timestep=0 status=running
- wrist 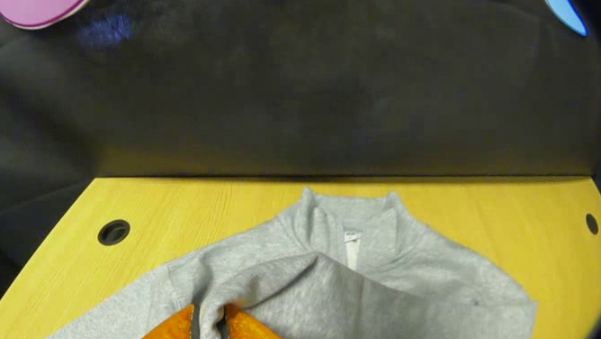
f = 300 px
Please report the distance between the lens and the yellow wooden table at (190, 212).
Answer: ~15.8 inches
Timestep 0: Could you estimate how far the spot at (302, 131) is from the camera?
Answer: ~15.1 inches
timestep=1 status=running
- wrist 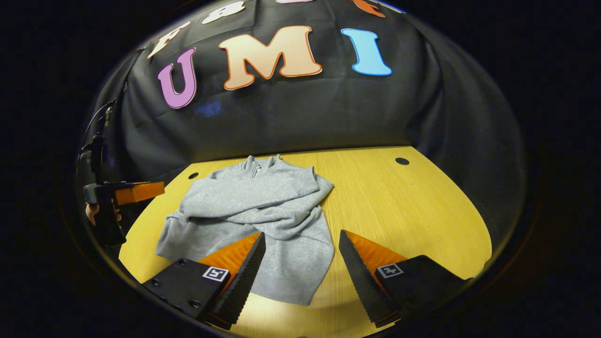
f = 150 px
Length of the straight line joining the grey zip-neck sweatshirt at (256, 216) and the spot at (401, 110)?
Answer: ~27.0 inches
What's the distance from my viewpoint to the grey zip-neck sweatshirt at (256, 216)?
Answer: ~11.1 inches
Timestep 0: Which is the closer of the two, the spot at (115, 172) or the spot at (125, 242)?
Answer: The spot at (125, 242)
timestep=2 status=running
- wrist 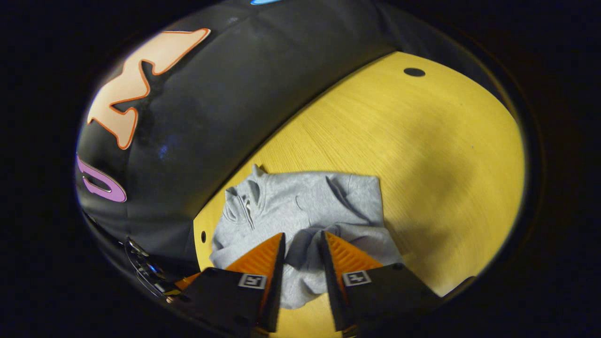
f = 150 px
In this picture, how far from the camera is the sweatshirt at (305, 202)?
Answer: ~8.2 inches
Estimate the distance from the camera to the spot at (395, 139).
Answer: ~7.8 inches
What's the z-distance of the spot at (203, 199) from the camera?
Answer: ~17.0 inches
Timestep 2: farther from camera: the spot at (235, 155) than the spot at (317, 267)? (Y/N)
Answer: Y
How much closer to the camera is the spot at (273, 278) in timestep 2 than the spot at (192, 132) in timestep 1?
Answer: 18.3 inches
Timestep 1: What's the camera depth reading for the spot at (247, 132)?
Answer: ~22.5 inches
